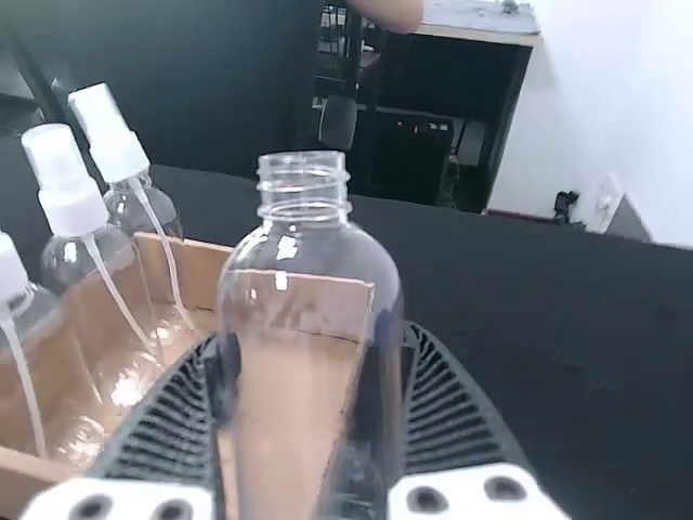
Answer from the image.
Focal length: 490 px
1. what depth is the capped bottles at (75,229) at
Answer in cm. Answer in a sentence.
The capped bottles at (75,229) appears at a camera distance of 20.2 cm.
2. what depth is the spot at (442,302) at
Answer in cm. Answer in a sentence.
The spot at (442,302) appears at a camera distance of 33.2 cm.
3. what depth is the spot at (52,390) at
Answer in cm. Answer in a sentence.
The spot at (52,390) appears at a camera distance of 21.0 cm.
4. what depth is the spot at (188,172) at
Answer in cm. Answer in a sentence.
The spot at (188,172) appears at a camera distance of 48.1 cm.
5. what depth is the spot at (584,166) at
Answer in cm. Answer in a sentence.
The spot at (584,166) appears at a camera distance of 141.4 cm.
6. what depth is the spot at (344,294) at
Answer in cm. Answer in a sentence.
The spot at (344,294) appears at a camera distance of 10.9 cm.
